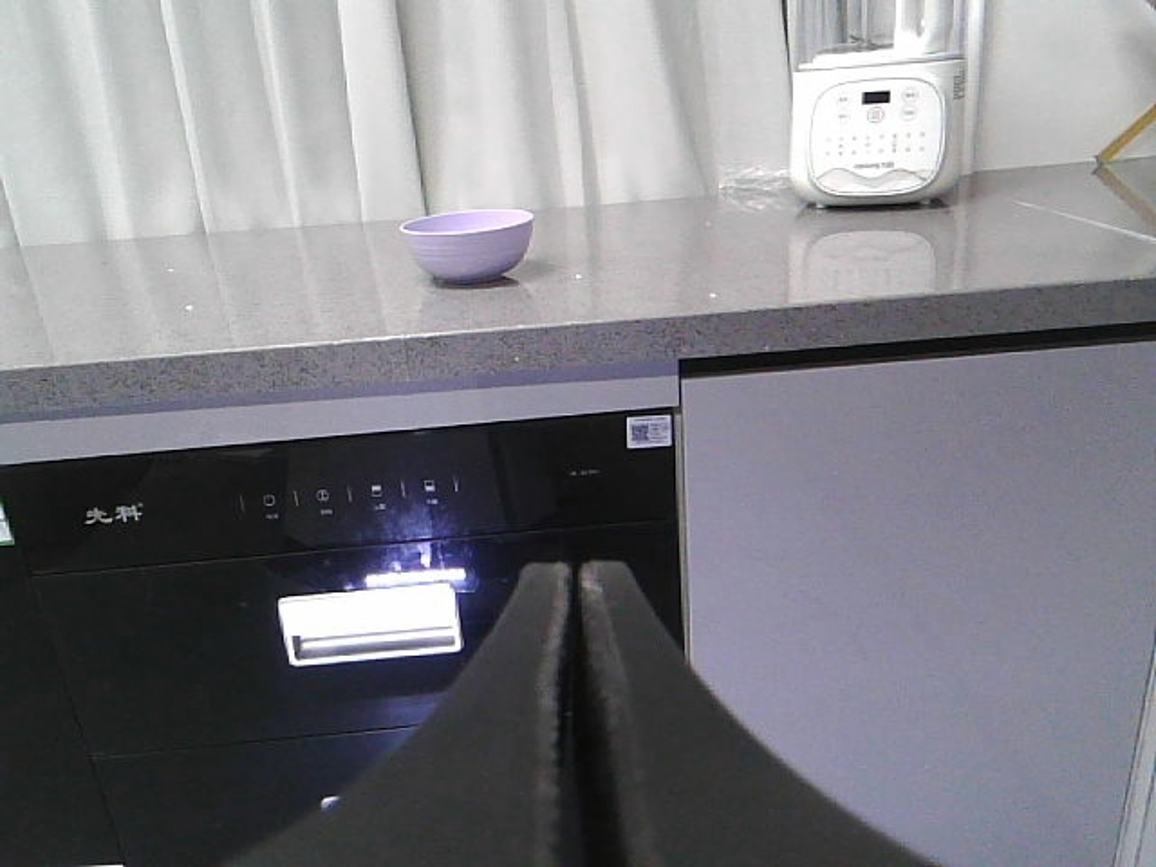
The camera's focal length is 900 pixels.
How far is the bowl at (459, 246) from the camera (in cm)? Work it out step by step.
Physical size ≈ 11.4 cm
Edge pixels: (407, 246), (526, 246)
Size in the image = 526 - 407 = 119 px
Depth = focal length · physical size / size in the image = 900 · 11.4 / 119 = 86.2 cm
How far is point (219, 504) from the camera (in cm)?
79.9
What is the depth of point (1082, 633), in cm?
87.5
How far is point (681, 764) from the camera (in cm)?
7.3
